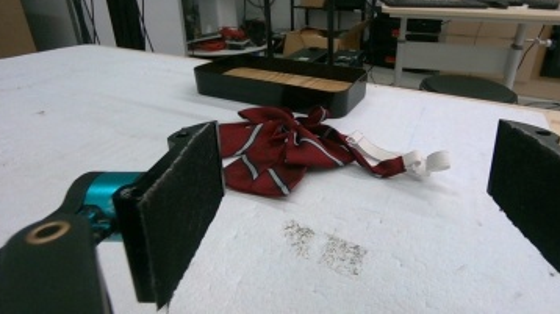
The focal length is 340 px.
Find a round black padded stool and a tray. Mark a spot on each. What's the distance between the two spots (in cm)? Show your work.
Round black padded stool: pixel (466, 86), depth ≈ 117.7 cm
Tray: pixel (330, 92), depth ≈ 34.1 cm
Difference across the image ≈ 50.9 cm
Depth difference = 117.7 - 34.1 = 83.6 cm
Straight-line distance = sqrt(difference across the image^2 + depth difference^2) = sqrt(50.9^2 + 83.6^2) = 97.9 cm
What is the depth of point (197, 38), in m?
2.950
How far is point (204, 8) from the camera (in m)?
3.070
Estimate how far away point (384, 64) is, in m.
3.023
